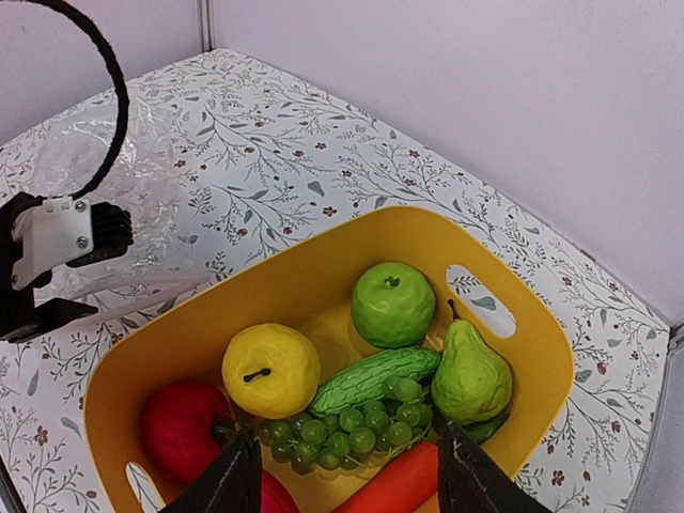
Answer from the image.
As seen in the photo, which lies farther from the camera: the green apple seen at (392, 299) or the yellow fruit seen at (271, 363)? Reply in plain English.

Given the green apple seen at (392, 299) and the yellow fruit seen at (271, 363), the farther one from the lens is the green apple.

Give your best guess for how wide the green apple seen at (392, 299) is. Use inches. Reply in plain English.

The physical width of the green apple seen at (392, 299) comes out to 2.8 inches.

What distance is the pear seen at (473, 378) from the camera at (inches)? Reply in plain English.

From where the picture was taken, the pear seen at (473, 378) is about 10.1 inches away.

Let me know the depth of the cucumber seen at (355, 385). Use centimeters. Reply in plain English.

The distance between the lens and the cucumber seen at (355, 385) is 27.2 centimeters.

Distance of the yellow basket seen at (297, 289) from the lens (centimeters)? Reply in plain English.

The distance between the lens and the yellow basket seen at (297, 289) is 29.0 centimeters.

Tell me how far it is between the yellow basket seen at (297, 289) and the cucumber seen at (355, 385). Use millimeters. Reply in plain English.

The distance separating the yellow basket seen at (297, 289) and the cucumber seen at (355, 385) is roughly 89 millimeters.

